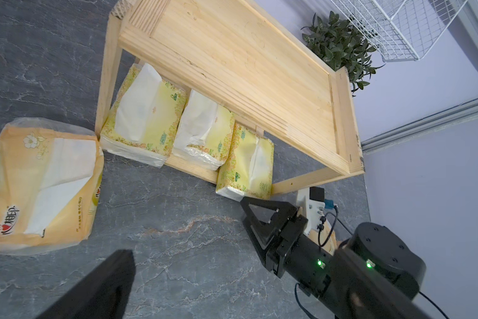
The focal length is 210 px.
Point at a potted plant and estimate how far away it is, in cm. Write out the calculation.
Position in the image: (335, 40)
Edges: (316, 14), (375, 73)
Size in pixels = √((375 - 316)² + (73 - 14)²) = 83 px
Real size ≈ 18.6 cm
Depth = focal length · real size / size in pixels = 210 · 18.6 / 83 = 47.1 cm
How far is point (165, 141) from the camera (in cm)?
31.4
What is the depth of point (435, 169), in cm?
66.6
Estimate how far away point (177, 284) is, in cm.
31.6
